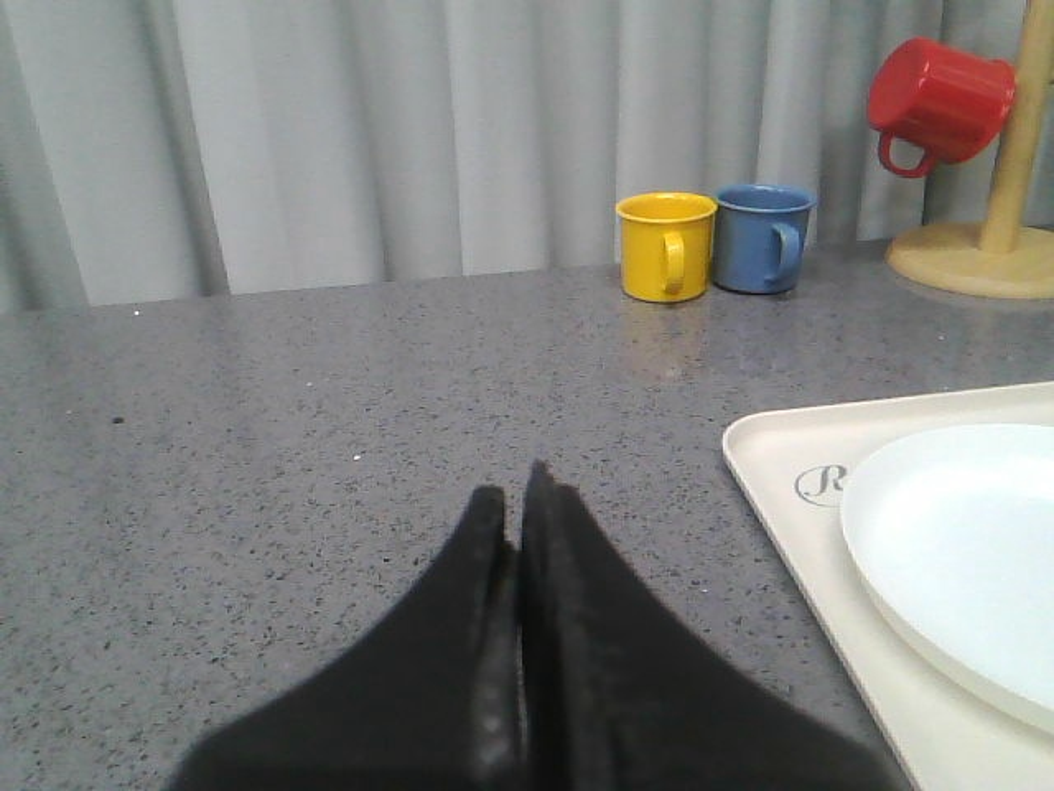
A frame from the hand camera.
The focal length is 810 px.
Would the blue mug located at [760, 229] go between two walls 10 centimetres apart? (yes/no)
yes

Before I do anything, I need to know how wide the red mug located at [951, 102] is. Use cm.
approx. 9.4 centimetres

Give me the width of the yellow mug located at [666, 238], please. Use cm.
approx. 6.6 centimetres

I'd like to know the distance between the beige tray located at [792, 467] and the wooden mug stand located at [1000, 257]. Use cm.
approx. 35.8 centimetres

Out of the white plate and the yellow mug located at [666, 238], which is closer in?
the white plate

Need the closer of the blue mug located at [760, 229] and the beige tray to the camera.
the beige tray

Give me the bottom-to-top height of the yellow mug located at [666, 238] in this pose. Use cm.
approx. 6.9 centimetres

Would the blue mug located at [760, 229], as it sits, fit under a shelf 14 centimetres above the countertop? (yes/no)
yes

